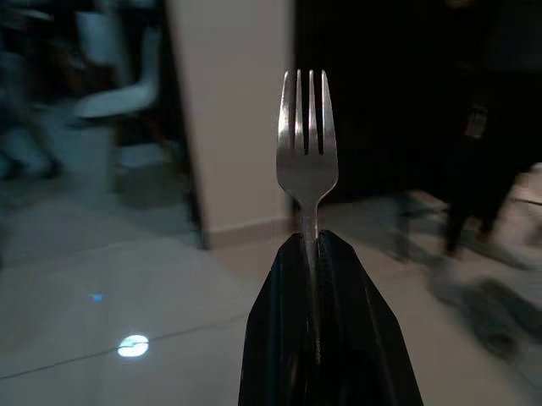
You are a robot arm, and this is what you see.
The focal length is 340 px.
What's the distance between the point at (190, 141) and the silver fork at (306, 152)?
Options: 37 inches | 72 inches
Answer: 37 inches
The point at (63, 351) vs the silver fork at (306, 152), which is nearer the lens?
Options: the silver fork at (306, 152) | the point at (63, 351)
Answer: the silver fork at (306, 152)
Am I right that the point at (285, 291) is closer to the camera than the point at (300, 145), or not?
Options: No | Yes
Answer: Yes
